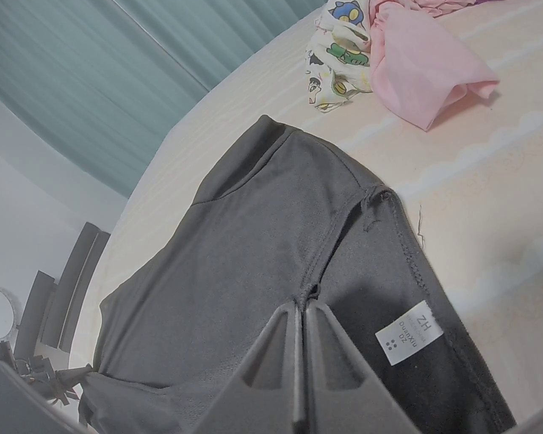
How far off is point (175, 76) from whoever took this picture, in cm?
approx. 136.0 cm
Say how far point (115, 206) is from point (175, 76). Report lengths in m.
approx. 1.824 m
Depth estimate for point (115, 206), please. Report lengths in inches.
approx. 94.9 in
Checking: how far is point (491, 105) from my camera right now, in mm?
approx. 104 mm
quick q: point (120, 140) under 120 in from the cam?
yes
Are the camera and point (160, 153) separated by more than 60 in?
no
